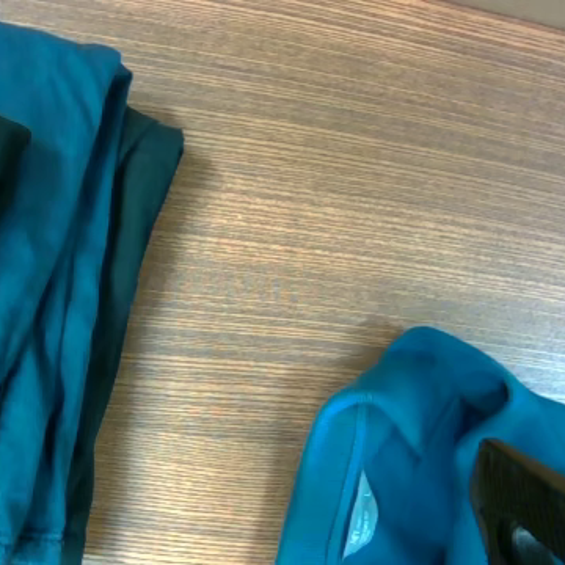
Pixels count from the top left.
### Operator question: is the blue fabric seen at (400, 430) to the gripper's left in this view? True or false?
False

### Distance from the jaw tips to the blue fabric seen at (400, 430) along the approach axis? In cm, please.
12.5 centimeters

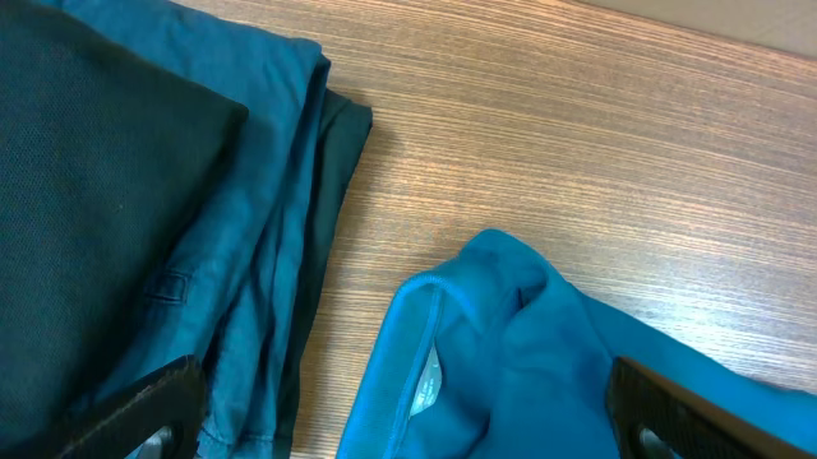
### Operator question: is the small label to the gripper's left in this view? True or false?
False

### Distance from the jaw tips to the small label along the approach axis? In cm, please.
12.7 centimeters

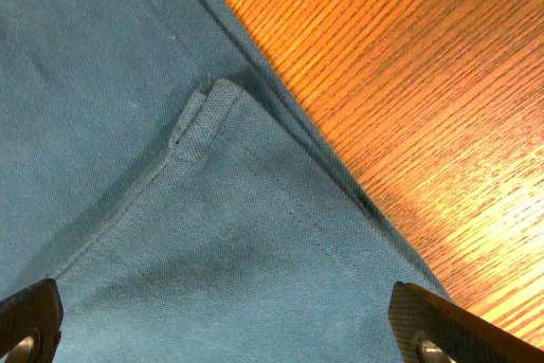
### Operator question: is the blue fabric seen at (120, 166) to the gripper's left in this view? True or false?
True

### Distance from the jaw tips to the blue fabric along the approach axis? In cm, please.
8.4 centimeters

